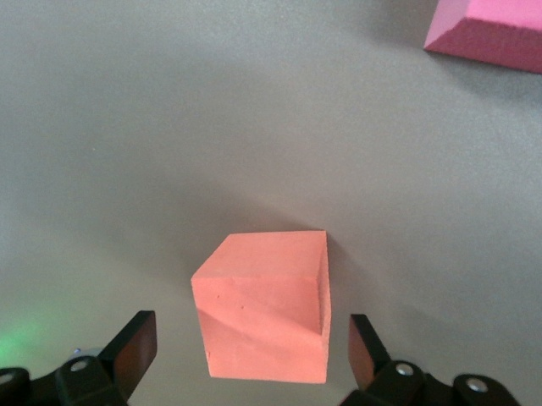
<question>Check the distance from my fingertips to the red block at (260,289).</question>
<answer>2.8 centimeters</answer>
